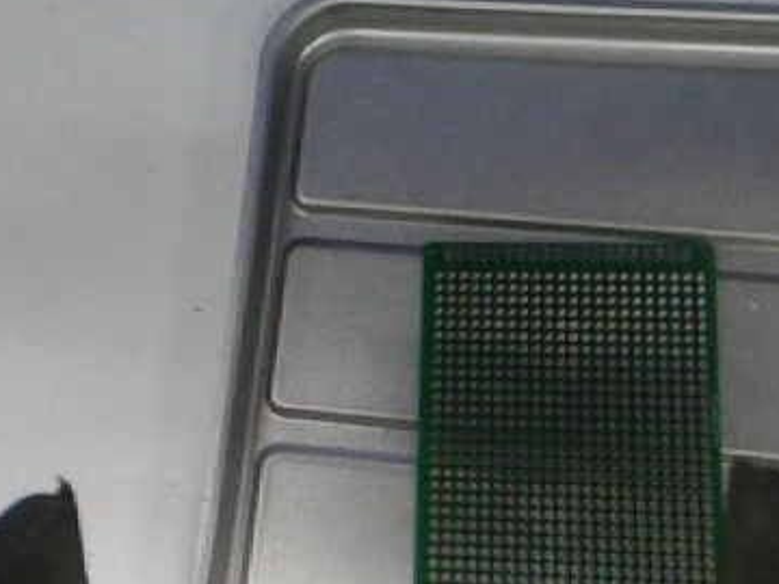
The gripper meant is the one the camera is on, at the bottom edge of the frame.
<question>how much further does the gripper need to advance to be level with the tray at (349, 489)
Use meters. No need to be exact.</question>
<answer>~0.09 meters</answer>
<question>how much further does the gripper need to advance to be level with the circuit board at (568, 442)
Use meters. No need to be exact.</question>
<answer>~0.09 meters</answer>
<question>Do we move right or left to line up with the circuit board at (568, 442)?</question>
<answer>Right</answer>
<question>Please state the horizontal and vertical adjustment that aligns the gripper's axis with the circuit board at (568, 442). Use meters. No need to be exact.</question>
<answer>0.03 meters to the right, 0.04 meters down</answer>
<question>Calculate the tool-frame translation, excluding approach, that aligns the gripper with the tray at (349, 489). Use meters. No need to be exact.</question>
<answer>0.01 meters to the left, 0.05 meters down</answer>
